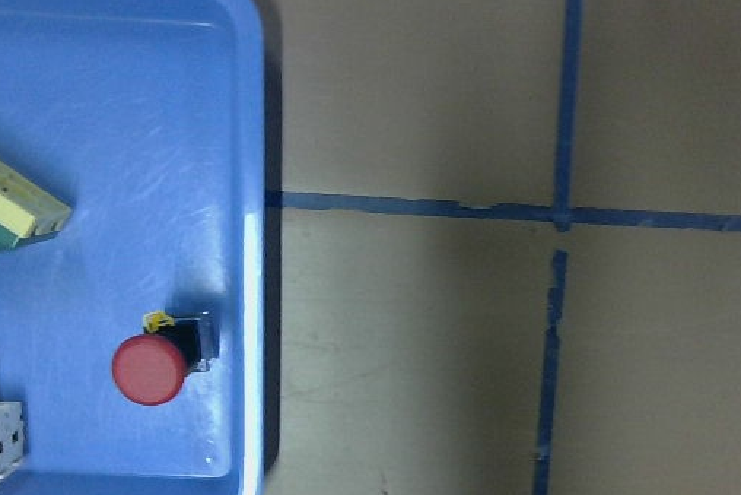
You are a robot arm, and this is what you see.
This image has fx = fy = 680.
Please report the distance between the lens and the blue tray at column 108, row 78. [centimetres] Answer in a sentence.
The blue tray at column 108, row 78 has a depth from the camera of 39.9 centimeters.
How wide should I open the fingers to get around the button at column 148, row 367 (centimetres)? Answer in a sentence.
The button at column 148, row 367 has a width of 3.8 centimeters.
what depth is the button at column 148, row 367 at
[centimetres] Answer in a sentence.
The button at column 148, row 367 lies at roughly 35.5 centimeters from the camera.
